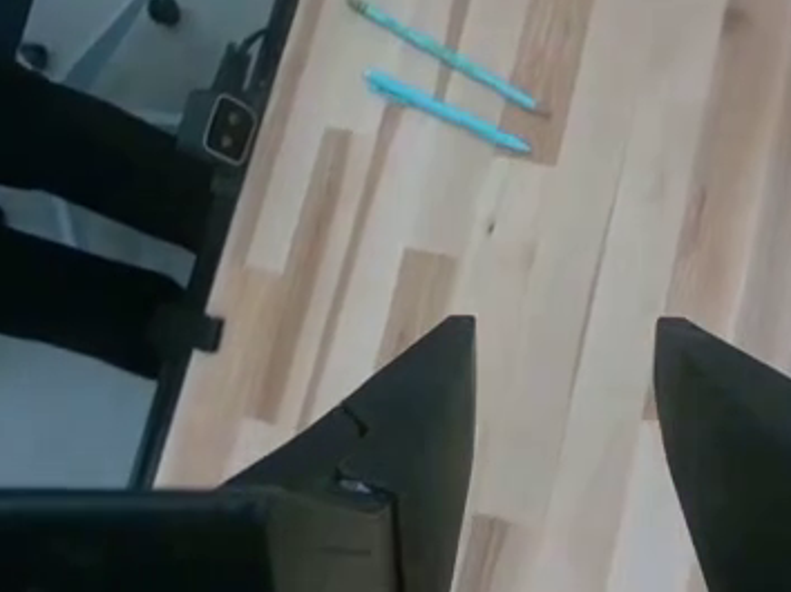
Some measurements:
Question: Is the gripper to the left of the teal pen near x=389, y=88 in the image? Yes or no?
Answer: no

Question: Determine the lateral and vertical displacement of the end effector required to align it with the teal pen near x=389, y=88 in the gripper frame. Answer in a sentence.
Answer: In the end effector's frame, pointing the fingers straight at the teal pen near x=389, y=88 calls for a shift of 3.5 in left and 1.6 in down.

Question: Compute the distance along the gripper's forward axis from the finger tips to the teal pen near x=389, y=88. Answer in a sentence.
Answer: The approach-axis offset between the TCP and the teal pen near x=389, y=88 is 16.9 in.

